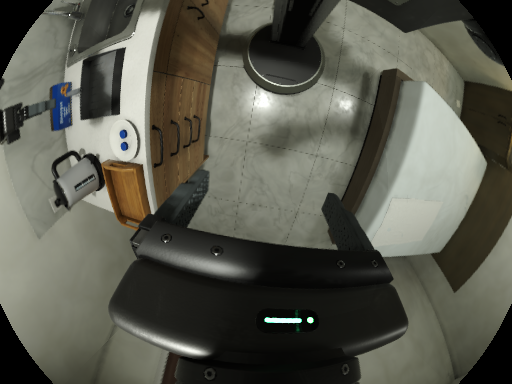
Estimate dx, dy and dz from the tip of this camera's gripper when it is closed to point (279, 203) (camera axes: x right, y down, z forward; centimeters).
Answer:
(21.5, 11.2, 146.0)

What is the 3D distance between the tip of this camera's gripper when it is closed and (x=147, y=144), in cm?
51.1

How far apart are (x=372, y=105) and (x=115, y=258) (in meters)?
2.50

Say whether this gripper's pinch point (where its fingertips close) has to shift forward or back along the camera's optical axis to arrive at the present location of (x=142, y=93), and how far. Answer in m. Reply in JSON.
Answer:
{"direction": "forward", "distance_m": 0.215}

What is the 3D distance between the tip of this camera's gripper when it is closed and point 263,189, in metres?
1.40

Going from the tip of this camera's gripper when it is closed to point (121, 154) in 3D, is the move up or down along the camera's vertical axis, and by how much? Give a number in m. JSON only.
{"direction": "up", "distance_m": 0.132}

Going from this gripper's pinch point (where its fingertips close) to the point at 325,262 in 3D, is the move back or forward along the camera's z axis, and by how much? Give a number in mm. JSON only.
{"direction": "back", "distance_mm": 92}

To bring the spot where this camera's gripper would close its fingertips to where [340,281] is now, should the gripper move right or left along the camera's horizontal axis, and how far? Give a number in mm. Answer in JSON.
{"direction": "right", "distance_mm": 20}

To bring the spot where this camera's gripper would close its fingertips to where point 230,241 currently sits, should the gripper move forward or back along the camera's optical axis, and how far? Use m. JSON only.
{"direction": "back", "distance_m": 0.089}

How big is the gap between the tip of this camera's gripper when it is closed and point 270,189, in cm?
139.5

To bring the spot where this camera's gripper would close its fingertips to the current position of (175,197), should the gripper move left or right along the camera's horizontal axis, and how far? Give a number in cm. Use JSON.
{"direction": "left", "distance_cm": 6.4}

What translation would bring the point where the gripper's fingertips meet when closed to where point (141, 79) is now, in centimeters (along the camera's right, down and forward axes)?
(-35.9, -34.0, 19.2)

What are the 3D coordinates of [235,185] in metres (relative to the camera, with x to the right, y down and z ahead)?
(-0.189, -0.060, 1.541)

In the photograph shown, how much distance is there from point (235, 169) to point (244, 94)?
2.115 ft

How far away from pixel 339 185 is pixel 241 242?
163.2 centimetres

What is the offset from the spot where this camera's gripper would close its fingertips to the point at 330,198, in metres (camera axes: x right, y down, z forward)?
(0.055, 0.007, -0.011)

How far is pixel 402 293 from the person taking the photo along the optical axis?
4.609ft

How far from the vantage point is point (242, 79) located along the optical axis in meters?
1.08

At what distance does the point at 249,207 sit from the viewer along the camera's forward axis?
1.65 meters

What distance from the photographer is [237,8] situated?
750 millimetres
